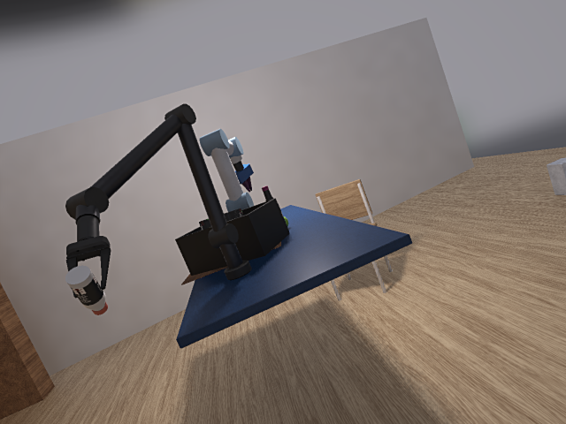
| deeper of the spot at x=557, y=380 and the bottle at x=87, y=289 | The spot at x=557, y=380 |
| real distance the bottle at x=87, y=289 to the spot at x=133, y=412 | 2.23 m |
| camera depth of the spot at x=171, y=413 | 2.20 m |
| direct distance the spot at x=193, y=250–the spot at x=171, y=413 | 1.40 m |
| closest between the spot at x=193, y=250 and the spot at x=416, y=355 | The spot at x=193, y=250 |
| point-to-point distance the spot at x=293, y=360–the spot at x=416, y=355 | 0.79 m |
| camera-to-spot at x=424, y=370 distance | 1.71 m |
